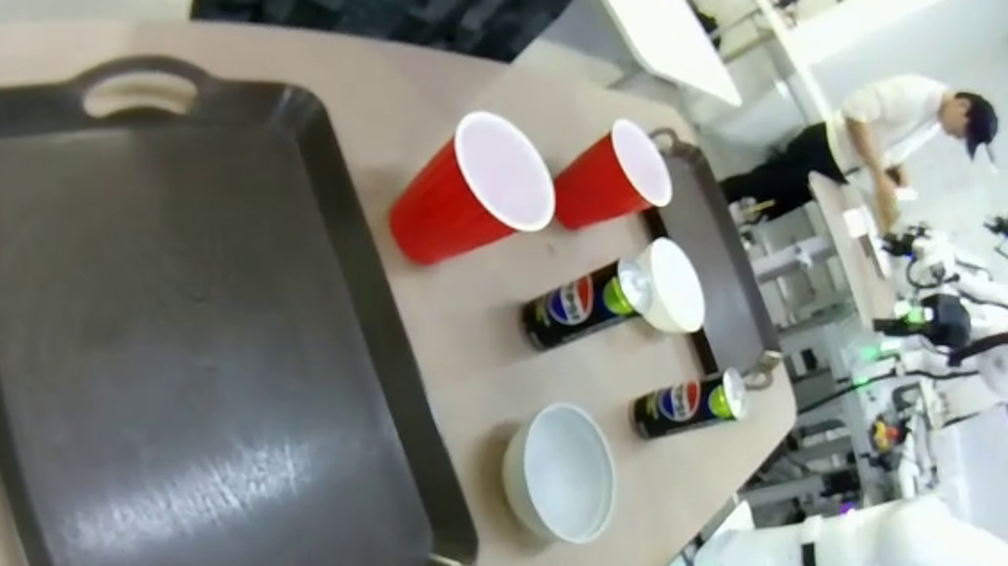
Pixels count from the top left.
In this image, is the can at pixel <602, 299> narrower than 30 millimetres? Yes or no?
no
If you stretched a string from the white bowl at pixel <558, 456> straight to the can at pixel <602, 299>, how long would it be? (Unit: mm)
139
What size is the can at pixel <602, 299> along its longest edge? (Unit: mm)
121
